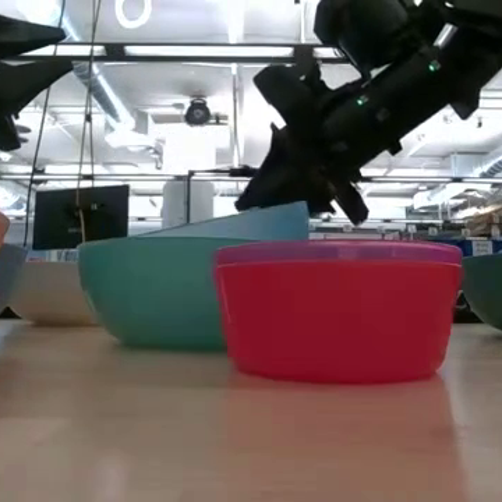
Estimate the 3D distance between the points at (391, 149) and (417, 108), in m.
0.040
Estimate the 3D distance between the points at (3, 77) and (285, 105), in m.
0.307
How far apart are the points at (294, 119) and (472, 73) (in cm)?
18.2
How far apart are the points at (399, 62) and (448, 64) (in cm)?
3.8
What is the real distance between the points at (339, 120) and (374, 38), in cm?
7.1
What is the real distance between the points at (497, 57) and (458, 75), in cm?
3.4
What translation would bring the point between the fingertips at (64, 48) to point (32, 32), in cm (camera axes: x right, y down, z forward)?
-1.5, 0.2, -3.5
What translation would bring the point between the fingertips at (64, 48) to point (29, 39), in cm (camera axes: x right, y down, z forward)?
-1.5, 1.1, -4.1
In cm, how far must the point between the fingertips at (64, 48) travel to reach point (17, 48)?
5.4
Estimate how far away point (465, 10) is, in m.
0.351
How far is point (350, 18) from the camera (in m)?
0.377
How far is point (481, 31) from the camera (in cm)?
35.5
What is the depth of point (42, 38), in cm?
41.8
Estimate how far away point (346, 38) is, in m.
0.387
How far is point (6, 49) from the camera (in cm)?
40.0
